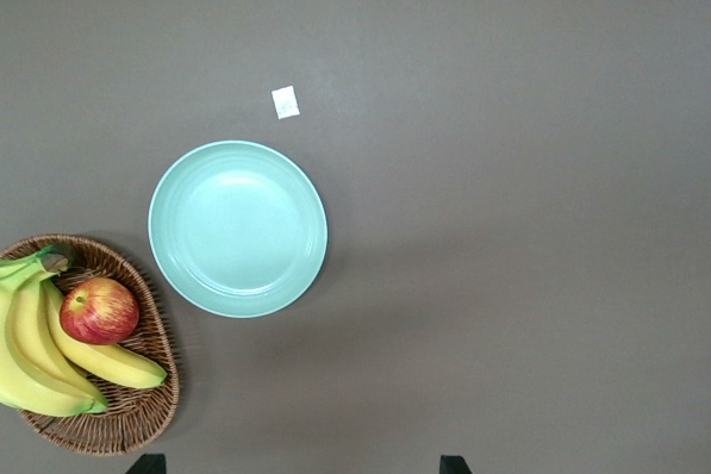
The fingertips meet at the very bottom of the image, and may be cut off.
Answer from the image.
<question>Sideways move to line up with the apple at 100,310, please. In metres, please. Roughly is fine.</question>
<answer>0.23m to the left.</answer>
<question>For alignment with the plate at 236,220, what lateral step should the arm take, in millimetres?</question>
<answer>102mm to the left.</answer>
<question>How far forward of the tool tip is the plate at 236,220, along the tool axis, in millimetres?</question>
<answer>About 379mm.</answer>
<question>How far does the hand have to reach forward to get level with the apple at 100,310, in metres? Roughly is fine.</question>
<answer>About 0.32m.</answer>
